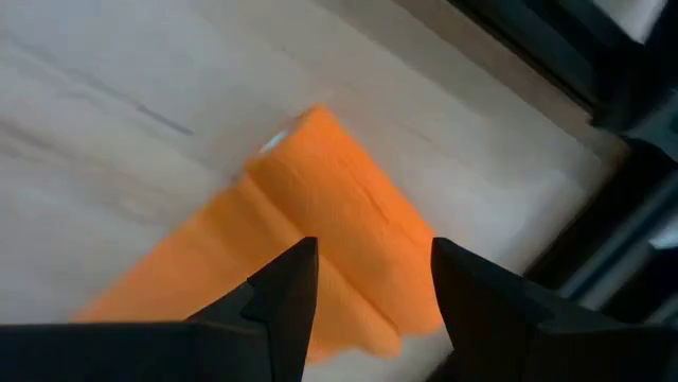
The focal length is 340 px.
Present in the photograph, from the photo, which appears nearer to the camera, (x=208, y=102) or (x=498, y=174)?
(x=208, y=102)

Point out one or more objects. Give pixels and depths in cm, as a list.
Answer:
- bandage [339, 229]: 13.1 cm

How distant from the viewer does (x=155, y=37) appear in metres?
0.112

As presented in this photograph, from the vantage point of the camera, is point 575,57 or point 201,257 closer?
point 575,57

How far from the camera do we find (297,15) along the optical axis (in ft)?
0.371

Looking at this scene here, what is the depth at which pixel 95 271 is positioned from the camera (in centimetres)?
14.4

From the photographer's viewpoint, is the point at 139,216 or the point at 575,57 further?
the point at 139,216

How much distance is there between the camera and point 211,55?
0.380 feet

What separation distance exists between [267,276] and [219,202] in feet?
0.221

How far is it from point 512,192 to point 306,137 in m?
0.091

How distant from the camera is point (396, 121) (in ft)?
0.427

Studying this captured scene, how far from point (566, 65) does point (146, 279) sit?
182 mm

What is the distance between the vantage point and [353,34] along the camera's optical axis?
0.383ft

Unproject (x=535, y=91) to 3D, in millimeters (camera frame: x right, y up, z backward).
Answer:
(74, 39, -130)

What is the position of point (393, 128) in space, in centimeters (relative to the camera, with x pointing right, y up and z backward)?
(1.9, 2.4, -13.1)

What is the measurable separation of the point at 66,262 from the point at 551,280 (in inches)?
8.16

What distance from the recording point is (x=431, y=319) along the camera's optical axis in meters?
0.144

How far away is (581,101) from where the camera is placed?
12.8 centimetres
